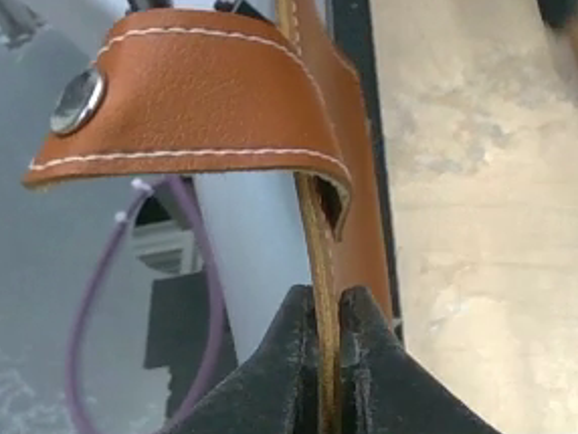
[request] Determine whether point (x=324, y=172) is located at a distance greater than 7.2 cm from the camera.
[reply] yes
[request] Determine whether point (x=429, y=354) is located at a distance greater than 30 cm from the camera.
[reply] yes
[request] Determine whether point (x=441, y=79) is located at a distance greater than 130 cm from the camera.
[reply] no
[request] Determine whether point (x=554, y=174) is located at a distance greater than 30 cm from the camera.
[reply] yes
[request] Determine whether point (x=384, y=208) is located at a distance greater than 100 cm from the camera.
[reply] no
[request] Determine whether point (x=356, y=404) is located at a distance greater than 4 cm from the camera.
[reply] yes
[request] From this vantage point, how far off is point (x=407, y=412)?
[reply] Around 8.5 cm.
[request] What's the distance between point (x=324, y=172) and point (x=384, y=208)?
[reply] Roughly 41.9 cm.
